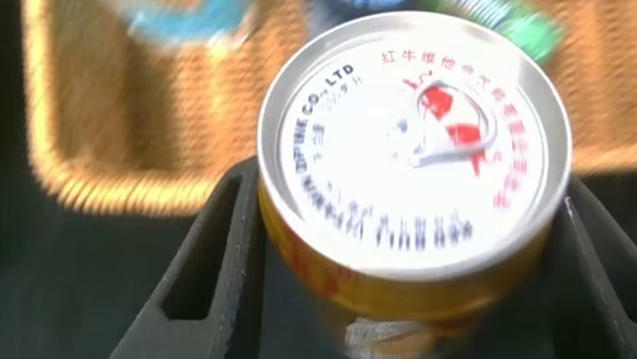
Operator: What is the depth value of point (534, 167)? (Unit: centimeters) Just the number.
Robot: 9.6
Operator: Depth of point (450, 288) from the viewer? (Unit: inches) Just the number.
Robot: 3.7
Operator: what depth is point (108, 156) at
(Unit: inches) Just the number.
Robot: 8.8
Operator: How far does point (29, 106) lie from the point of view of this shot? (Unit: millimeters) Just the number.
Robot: 268
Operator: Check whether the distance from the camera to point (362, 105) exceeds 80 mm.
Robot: Yes.
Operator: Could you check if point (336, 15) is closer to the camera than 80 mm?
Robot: No.
